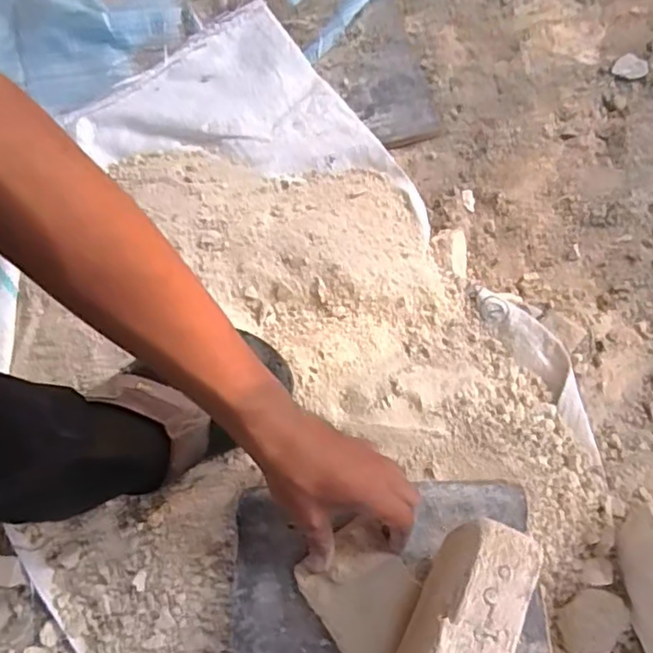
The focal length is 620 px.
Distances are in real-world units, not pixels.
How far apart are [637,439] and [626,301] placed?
0.474 feet

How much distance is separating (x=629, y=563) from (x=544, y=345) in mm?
205

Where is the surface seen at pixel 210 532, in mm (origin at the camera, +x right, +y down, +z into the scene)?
(-100, 180, 519)

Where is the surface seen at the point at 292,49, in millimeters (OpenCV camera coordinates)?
(-40, -325, 758)

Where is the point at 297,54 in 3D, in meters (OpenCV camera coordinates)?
(-0.035, -0.318, 0.757)

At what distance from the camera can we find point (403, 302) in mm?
610

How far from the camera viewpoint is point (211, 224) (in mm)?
653

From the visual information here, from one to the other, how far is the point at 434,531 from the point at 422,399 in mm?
114

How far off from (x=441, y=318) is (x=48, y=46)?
569mm

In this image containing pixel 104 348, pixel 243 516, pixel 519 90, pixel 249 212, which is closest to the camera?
pixel 243 516

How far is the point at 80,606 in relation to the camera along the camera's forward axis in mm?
534

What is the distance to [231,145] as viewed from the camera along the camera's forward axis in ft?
2.35

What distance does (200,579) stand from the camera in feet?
1.66

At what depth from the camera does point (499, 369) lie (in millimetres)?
585

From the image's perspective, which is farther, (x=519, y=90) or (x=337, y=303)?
(x=519, y=90)

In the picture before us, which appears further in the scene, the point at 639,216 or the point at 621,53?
the point at 621,53

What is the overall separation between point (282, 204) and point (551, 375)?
1.081 ft

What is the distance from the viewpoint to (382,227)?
66.8cm

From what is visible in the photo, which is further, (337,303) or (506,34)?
(506,34)

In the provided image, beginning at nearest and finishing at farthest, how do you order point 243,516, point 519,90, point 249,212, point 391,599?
point 391,599
point 243,516
point 249,212
point 519,90

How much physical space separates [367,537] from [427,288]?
257 mm

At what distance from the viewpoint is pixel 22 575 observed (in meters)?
0.55

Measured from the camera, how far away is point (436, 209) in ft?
2.30
